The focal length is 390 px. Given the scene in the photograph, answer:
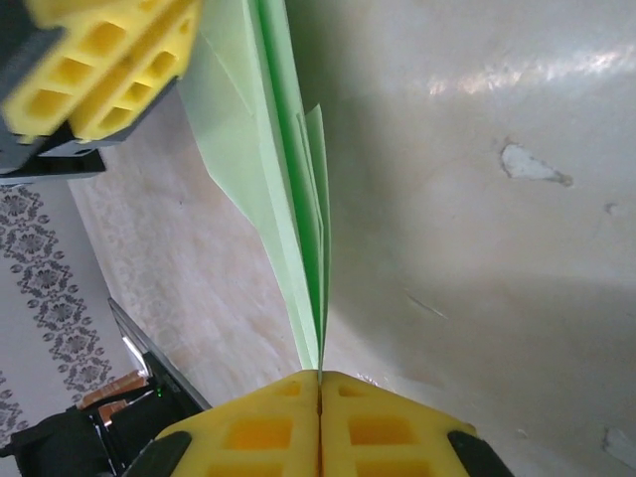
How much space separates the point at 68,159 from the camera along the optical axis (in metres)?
0.141

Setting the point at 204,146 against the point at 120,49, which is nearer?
the point at 120,49

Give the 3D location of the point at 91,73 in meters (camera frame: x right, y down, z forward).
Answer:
(-0.058, -0.044, 0.100)

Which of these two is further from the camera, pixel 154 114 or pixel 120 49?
pixel 154 114

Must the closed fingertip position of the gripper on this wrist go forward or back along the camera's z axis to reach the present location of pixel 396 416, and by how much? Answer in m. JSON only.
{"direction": "back", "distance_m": 0.023}

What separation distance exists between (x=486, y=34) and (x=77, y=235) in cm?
68.0

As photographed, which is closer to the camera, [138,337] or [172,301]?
[172,301]

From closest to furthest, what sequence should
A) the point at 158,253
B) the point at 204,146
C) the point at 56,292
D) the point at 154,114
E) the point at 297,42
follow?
the point at 297,42, the point at 204,146, the point at 154,114, the point at 158,253, the point at 56,292

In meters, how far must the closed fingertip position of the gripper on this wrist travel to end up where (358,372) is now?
0.040

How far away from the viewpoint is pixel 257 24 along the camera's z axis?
0.092 m

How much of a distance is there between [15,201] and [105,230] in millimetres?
238

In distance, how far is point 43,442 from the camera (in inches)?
13.42

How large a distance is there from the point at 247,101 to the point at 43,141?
60mm

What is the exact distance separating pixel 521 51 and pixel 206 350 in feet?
0.859

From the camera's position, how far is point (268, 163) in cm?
11.0

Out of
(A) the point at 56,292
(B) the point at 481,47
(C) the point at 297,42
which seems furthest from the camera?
(A) the point at 56,292

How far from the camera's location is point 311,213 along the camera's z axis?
97 millimetres

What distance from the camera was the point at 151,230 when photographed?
27.5 cm

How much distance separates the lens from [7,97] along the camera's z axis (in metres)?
0.088

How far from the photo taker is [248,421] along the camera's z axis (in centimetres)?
7.1

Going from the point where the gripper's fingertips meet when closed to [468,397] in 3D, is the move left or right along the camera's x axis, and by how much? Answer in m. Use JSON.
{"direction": "right", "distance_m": 0.036}

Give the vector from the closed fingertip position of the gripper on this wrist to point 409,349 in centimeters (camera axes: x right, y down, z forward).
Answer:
(2.4, -0.6, 1.3)

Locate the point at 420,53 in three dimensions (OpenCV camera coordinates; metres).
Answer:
(0.019, -0.036, 0.073)

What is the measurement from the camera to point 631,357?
6.4cm

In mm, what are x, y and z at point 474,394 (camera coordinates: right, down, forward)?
(38, 36, 93)

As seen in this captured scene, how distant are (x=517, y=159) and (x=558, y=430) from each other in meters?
0.056

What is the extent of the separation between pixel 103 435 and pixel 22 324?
32.6 centimetres
